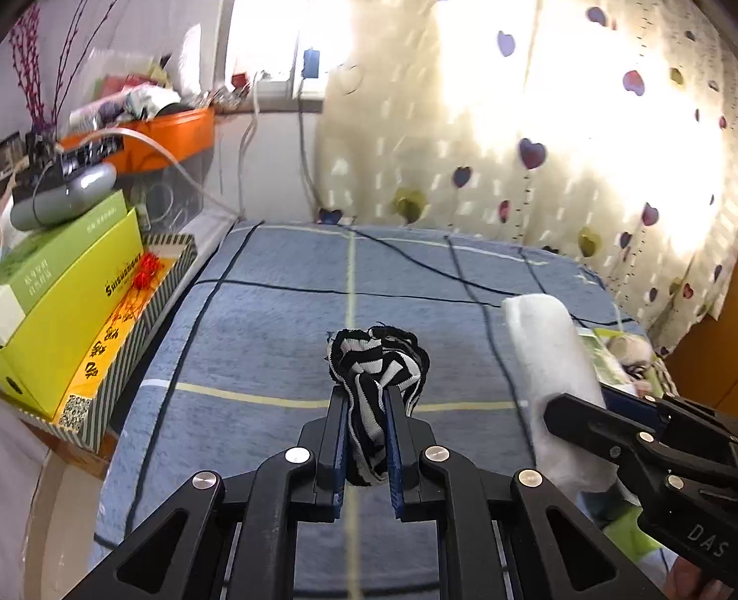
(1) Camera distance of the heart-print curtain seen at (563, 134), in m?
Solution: 0.438 metres
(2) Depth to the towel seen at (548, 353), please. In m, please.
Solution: 0.119 metres
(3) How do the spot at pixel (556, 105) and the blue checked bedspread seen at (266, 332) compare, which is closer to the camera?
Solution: the blue checked bedspread seen at (266, 332)
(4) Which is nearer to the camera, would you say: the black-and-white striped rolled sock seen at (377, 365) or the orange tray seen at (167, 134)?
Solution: the black-and-white striped rolled sock
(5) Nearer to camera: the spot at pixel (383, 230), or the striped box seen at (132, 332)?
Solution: the striped box seen at (132, 332)
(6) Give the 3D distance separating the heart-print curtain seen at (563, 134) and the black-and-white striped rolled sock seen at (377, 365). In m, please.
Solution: 0.604 metres
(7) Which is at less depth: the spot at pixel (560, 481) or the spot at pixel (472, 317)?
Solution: the spot at pixel (560, 481)
